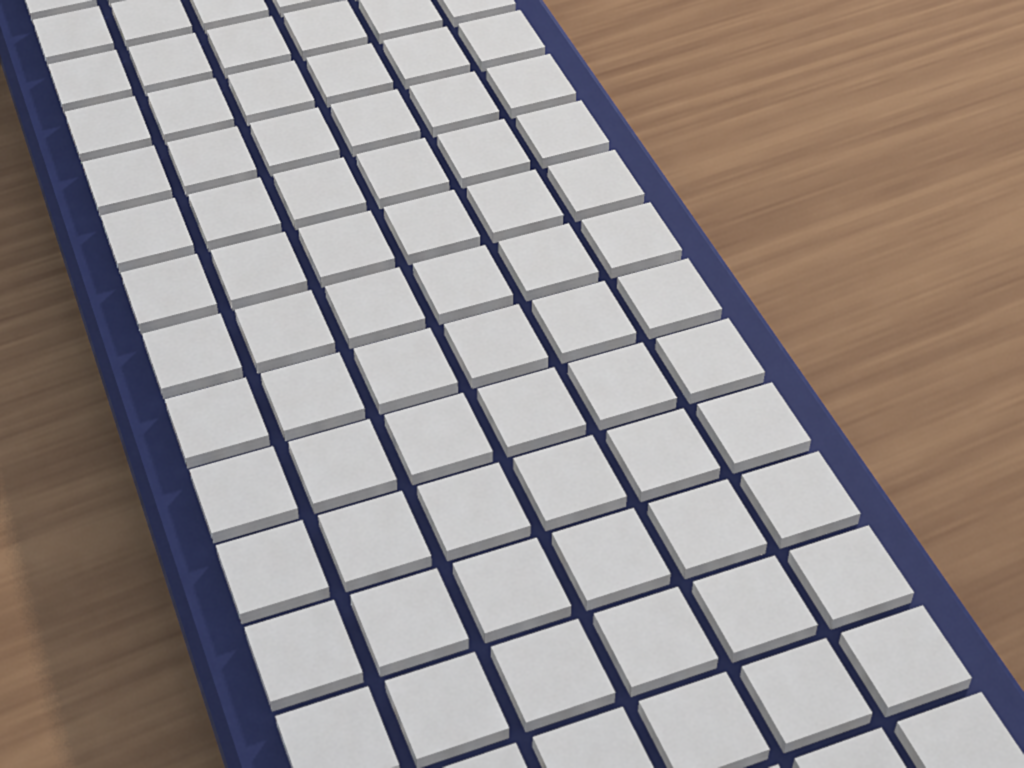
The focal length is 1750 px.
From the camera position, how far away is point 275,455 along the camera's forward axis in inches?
12.85

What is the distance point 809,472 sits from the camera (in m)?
0.32

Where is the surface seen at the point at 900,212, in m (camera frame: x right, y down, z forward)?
(0.089, -0.039, 0.400)

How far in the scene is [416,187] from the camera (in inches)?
14.93

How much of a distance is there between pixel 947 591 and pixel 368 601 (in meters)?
0.10

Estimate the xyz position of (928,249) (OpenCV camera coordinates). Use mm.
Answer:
(93, -30, 392)

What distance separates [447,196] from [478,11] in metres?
0.07

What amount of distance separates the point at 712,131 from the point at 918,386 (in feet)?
0.30

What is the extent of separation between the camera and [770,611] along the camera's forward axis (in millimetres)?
303

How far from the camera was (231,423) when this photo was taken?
33.2 centimetres

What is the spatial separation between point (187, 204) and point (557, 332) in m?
0.09

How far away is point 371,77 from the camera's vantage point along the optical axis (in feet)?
1.33

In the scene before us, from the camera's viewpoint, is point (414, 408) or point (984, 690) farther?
point (414, 408)

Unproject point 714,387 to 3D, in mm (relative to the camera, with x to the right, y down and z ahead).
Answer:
(39, 1, 339)

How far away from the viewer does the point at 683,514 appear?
0.32 meters

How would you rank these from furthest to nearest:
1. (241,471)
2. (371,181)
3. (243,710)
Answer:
1. (371,181)
2. (241,471)
3. (243,710)

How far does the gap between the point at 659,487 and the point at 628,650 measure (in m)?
0.04

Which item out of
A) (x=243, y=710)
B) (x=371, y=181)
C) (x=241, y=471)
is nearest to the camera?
(x=243, y=710)

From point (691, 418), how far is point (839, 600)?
51 millimetres

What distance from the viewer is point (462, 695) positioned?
29.1cm

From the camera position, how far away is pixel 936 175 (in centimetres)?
40.9

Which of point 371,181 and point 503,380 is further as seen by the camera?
point 371,181

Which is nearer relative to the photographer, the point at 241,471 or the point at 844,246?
the point at 241,471
